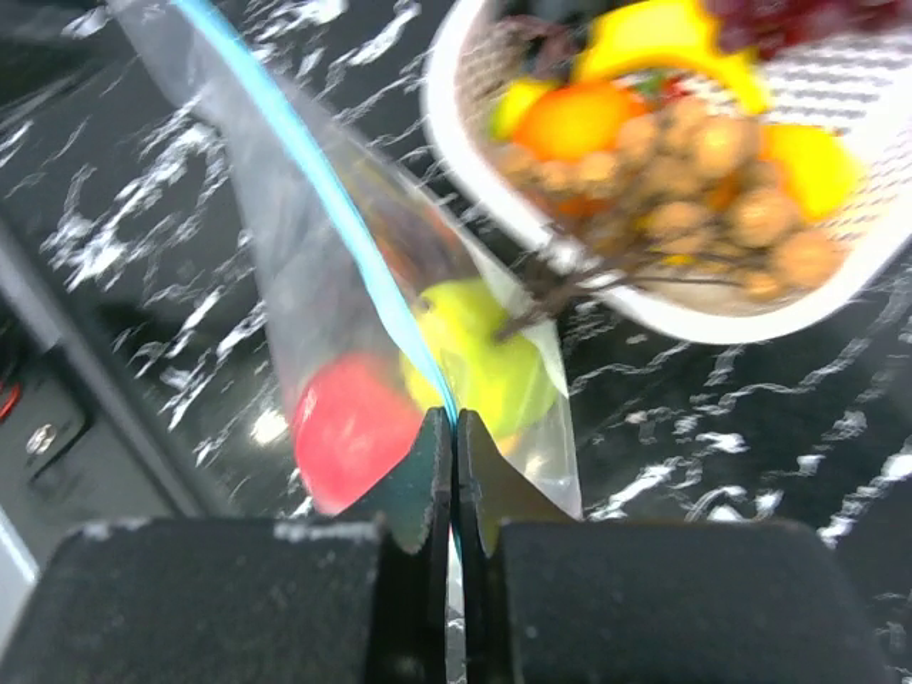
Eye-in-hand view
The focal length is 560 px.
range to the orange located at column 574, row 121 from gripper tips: 20.1 cm
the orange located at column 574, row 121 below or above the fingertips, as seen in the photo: above
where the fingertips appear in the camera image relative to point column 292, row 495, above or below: above
